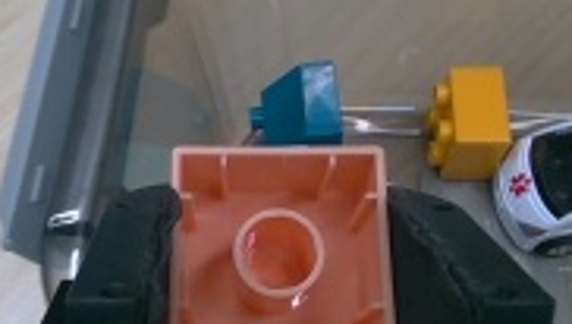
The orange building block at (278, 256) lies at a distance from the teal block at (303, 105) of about 5.9 in.
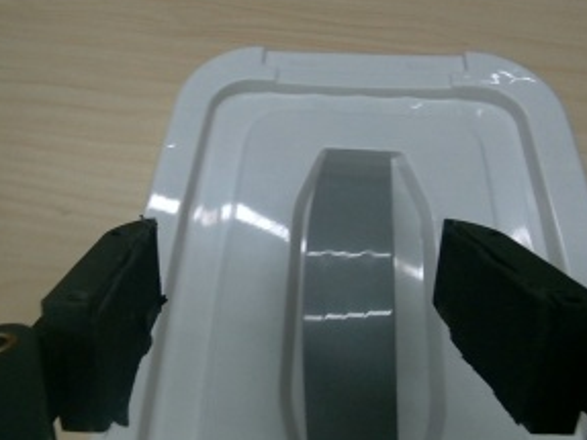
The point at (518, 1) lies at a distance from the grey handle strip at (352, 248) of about 7.9 in.
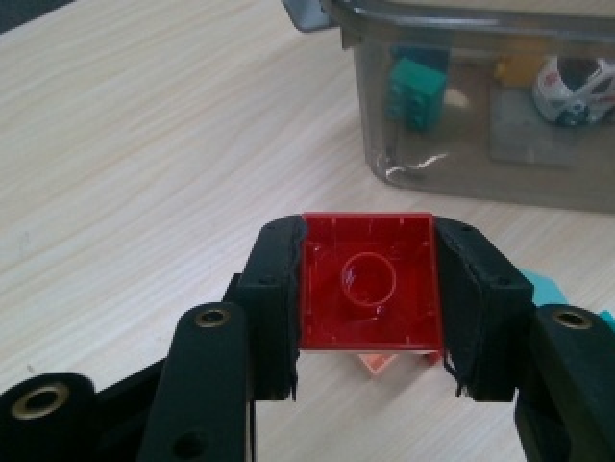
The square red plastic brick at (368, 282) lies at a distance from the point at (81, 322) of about 7.8 in.
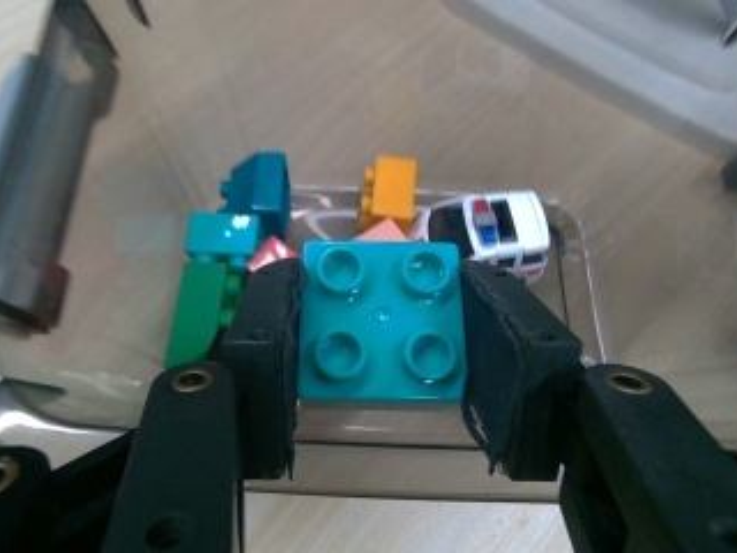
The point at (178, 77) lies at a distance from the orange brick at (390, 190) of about 6.3 in.
